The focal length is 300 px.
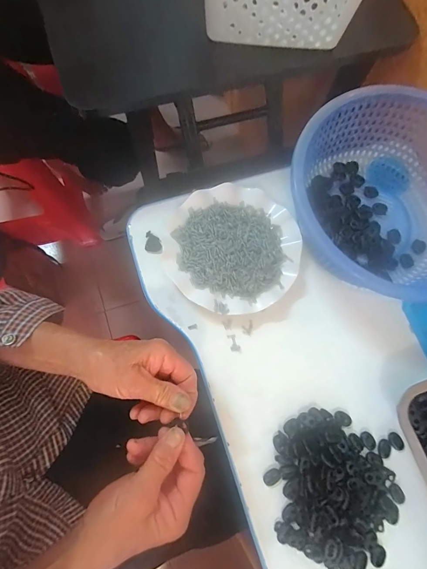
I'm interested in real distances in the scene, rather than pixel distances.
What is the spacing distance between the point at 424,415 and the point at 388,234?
24.7 cm

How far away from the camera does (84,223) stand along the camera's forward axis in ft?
3.343

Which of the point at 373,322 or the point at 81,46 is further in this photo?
the point at 81,46

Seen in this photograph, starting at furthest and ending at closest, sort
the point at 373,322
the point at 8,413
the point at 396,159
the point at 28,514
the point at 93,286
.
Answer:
the point at 93,286, the point at 396,159, the point at 373,322, the point at 8,413, the point at 28,514

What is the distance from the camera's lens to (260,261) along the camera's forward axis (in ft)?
1.284

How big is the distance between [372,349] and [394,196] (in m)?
0.243

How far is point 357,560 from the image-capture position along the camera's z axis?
34.2 centimetres

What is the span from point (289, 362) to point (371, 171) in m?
0.333

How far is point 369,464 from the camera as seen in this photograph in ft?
1.206

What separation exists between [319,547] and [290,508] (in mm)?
44

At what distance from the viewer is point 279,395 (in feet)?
1.285

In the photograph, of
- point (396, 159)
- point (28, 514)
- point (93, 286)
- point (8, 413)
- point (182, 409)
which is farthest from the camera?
point (93, 286)

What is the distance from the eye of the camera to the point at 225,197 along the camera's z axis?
43.6 centimetres

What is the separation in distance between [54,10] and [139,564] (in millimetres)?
912

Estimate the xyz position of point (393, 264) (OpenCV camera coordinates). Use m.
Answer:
(0.259, -0.029, 0.435)

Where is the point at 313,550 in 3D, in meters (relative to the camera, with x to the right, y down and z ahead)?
(0.111, 0.295, 0.336)

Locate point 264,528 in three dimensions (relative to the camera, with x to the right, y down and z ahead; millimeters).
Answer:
(59, 283, 351)

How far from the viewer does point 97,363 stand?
0.958ft

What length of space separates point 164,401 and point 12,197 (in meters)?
1.046

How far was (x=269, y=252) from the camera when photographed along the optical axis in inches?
15.87

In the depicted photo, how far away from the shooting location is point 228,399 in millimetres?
385

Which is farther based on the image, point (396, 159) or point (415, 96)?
point (396, 159)
